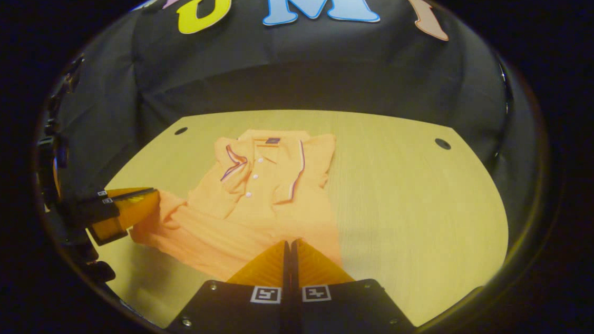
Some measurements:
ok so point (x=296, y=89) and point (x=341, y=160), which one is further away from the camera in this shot In this photo, of point (x=296, y=89) and point (x=341, y=160), the more distant one is point (x=296, y=89).
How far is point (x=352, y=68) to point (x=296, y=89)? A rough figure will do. A straight line from point (x=352, y=68) to point (x=296, y=89) would be 7 inches long.
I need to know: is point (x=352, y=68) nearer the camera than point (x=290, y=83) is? yes
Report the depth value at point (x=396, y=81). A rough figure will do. From the viewpoint of this photo, point (x=396, y=81) is 15 inches away.
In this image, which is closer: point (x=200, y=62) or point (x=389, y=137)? Between point (x=200, y=62) and point (x=389, y=137), the one more in the foreground is point (x=389, y=137).
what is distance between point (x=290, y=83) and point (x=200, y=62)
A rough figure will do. Point (x=200, y=62) lies at a distance from point (x=290, y=83) of about 15 inches.
